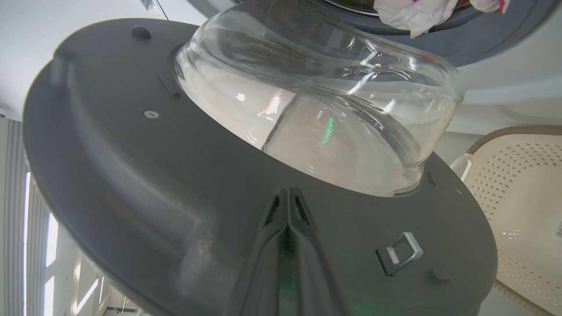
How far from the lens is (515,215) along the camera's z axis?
0.402m

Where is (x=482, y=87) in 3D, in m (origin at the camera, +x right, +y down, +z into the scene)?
(0.285, -0.126, 0.289)

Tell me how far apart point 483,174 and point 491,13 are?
298 millimetres

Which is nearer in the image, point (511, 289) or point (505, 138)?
point (511, 289)

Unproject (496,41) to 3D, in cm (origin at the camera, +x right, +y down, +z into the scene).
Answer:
(21.8, -13.6, 20.2)

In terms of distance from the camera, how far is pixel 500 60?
9.01 inches

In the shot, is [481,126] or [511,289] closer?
[511,289]

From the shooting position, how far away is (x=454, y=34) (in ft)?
0.851

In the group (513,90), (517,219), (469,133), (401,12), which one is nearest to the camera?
(513,90)

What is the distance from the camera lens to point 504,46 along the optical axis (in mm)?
205

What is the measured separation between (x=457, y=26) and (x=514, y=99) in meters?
0.120

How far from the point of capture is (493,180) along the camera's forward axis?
0.404 m

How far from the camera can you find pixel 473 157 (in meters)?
0.378

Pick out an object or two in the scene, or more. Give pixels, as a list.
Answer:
- small metal latch (400,252)

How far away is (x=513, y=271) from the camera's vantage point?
1.102 ft

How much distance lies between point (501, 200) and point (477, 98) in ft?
0.841

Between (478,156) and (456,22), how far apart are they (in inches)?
9.37

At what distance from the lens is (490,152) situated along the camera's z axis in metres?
0.373
